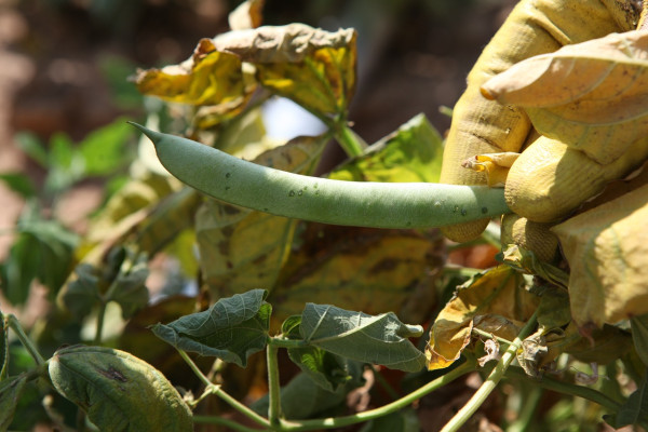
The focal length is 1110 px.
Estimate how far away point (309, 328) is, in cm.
33.8
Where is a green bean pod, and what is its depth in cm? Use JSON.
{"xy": [322, 191], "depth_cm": 33.1}
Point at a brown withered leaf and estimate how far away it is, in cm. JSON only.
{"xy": [360, 271], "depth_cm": 41.9}
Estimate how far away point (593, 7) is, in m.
0.337
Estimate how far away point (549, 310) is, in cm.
33.8
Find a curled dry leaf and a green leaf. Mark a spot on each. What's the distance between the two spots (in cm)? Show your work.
Curled dry leaf: pixel (481, 312), depth ≈ 35.5 cm
Green leaf: pixel (362, 336), depth ≈ 33.8 cm
Offset in the image plane ≈ 3.9 cm
Depth offset = 35.5 − 33.8 = 1.7 cm
Straight-line distance = √(offset in the image plane² + depth offset²) = √(3.9² + 1.7²) = 4.3 cm
